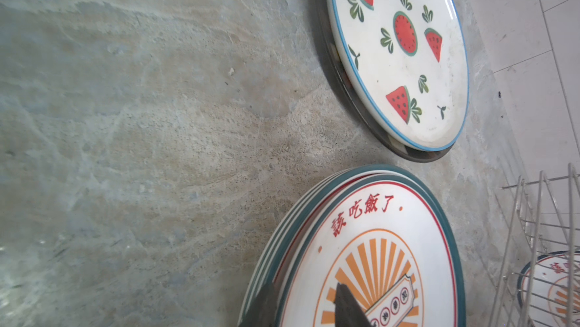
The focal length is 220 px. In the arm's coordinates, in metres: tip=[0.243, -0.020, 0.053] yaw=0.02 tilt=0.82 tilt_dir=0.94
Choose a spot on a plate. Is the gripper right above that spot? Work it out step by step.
Plate: pixel (395, 23)
Spot straight below the gripper: (290, 289)
Offset right in the picture ≈ 0.121 m
Offset up in the picture ≈ 0.195 m
Picture right, in the arm's axes = (cos(yaw), sin(yaw)) = (cos(0.02), sin(0.02)) = (1.000, 0.020)
Picture up, in the arm's axes = (-sin(yaw), cos(yaw)) = (-0.020, 1.000)
Move = offset right × picture right + offset up × picture up = 0.121 × (1.000, 0.020) + 0.195 × (-0.020, 1.000) = (0.117, 0.197) m
Target = tip + move = (0.243, -0.020) + (0.117, 0.197) = (0.360, 0.177) m
Distance to move = √(0.117² + 0.197²) = 0.229 m
Lined up (within 0.02 m)? 0.229 ≥ 0.02, so no
